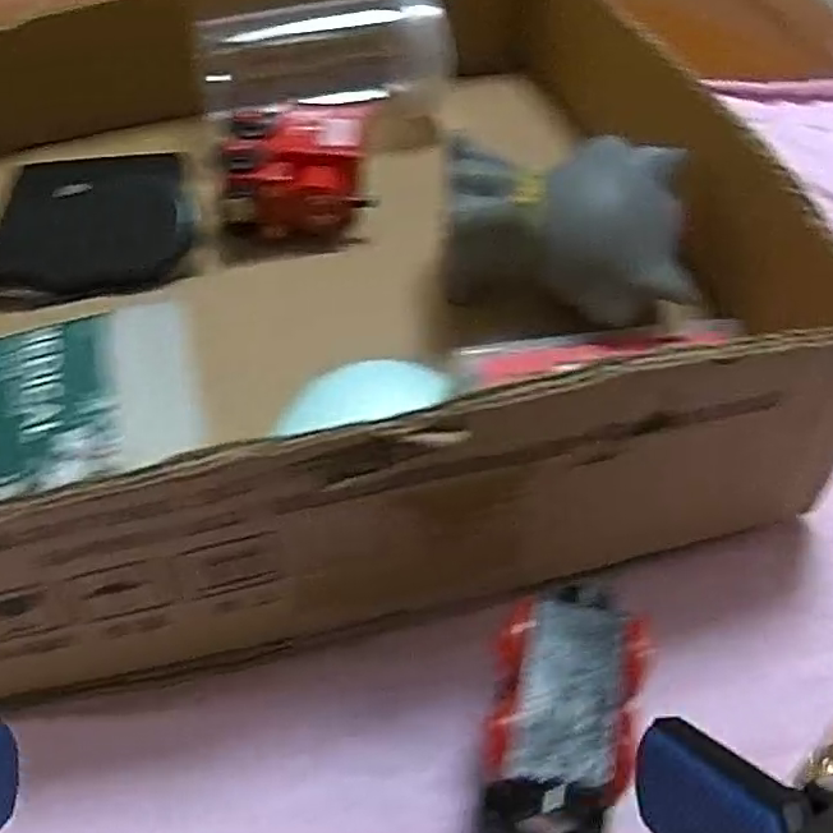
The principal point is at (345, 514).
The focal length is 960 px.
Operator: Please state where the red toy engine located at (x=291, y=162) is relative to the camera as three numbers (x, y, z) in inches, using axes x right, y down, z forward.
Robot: [-0.5, -4.3, 11.7]
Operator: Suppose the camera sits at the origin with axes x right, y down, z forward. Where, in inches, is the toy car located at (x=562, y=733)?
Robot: [1.8, 1.8, 6.9]
